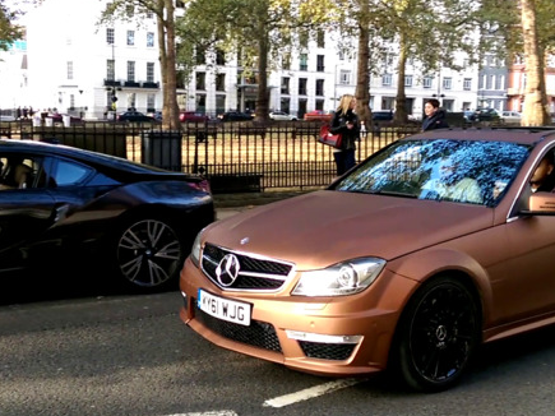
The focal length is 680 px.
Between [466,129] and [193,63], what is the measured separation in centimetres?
4838

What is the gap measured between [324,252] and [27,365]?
7.23 feet

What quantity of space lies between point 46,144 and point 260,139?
23.5 ft

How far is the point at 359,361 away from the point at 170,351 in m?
1.65

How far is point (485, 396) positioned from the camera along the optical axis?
4161 millimetres

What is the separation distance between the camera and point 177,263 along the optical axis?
22.0ft

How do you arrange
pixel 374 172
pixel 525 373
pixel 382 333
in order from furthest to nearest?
pixel 374 172 > pixel 525 373 > pixel 382 333

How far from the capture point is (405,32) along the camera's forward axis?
3593 centimetres

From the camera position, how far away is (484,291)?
4.24 metres

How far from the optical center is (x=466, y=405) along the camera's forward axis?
4024 millimetres

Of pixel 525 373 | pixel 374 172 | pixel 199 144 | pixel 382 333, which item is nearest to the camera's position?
pixel 382 333

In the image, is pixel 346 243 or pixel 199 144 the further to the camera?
pixel 199 144

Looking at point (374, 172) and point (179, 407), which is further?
point (374, 172)

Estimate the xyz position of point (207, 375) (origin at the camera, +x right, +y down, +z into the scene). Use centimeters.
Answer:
(-46, 109, 440)

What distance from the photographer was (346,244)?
3968 millimetres

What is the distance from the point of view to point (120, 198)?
6.30 m

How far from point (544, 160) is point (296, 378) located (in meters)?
2.39

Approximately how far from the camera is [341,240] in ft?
13.2

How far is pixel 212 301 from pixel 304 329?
69 centimetres

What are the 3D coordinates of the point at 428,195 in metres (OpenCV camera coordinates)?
(1.04, -0.08, 4.77)

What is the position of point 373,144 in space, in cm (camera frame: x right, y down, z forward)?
(218, -145, 1565)

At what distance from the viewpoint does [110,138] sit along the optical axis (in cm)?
1150

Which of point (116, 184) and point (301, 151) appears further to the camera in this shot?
point (301, 151)
